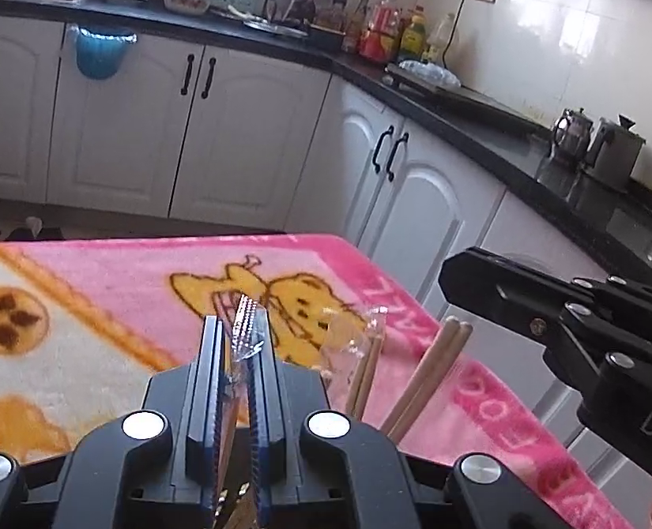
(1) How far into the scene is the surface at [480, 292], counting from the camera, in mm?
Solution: About 155 mm.
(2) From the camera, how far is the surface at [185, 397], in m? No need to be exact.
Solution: About 0.09 m.
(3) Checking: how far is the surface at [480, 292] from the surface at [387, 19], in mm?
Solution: About 1709 mm.
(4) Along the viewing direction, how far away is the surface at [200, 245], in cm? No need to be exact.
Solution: About 59 cm.
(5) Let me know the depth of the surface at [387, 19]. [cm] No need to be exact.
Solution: About 160 cm.
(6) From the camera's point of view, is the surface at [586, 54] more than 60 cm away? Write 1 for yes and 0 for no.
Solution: 1
